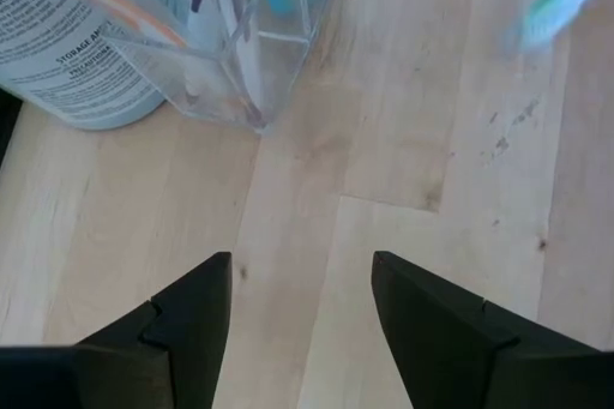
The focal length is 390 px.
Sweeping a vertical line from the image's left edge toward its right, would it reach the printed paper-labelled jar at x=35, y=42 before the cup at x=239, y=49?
yes
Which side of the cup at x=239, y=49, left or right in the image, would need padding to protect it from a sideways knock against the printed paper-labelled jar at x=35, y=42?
left
